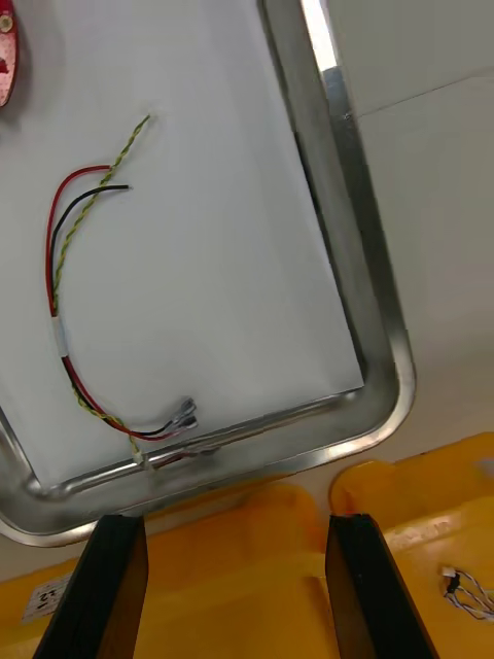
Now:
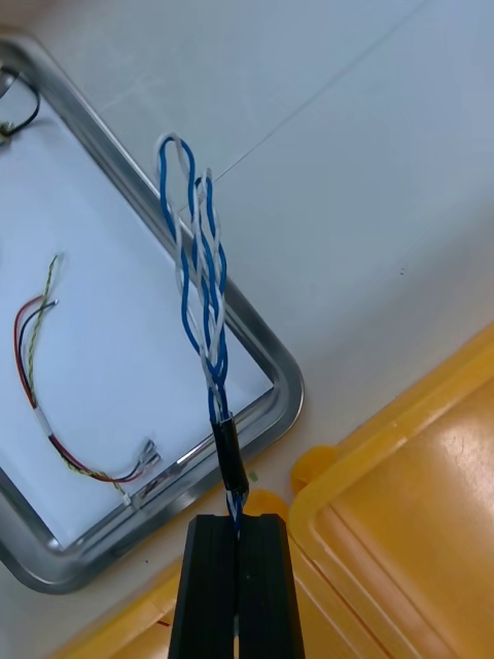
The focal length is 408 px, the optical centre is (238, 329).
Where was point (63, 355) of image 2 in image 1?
[113, 260]
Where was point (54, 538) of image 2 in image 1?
[35, 477]
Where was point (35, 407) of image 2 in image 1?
[54, 315]
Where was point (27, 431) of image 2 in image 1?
[33, 342]
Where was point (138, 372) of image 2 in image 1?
[207, 315]
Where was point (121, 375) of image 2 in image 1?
[184, 312]
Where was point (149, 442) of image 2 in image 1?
[191, 403]
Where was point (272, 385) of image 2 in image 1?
[362, 384]
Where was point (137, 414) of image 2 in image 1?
[186, 365]
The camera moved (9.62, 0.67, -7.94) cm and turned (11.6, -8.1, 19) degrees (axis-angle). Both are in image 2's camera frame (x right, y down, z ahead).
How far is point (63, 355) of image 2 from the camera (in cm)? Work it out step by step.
In image 1: (113, 260)
Lens distortion: small
With the camera's turn undone = (113, 260) rotated by (-11.6, 8.1, -19) degrees = (172, 376)
Disparity in x = 172 - 63 = 109 px
Pixels from centre = 172 - 238 = -66 px
Depth = (focal length · move right - pixels from centre · move ahead) / disparity = (408 · 9.62 - (-66) · (-7.94)) / 109 = (3924.96 - 524.04) / 109 = 3400.92 / 109 = 31.2 cm
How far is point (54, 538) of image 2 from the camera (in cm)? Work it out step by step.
In image 1: (35, 477)
Lens distortion: small
With the camera's turn undone = (35, 477) rotated by (-11.6, 8.1, -19) degrees = (159, 622)
Disparity in x = 159 - 54 = 105 px
Pixels from centre = 159 - 238 = -79 px
Depth = (focal length · move right - pixels from centre · move ahead) / disparity = (408 · 9.62 - (-79) · (-7.94)) / 105 = (3924.96 - 627.26) / 105 = 3297.7 / 105 = 31.4 cm
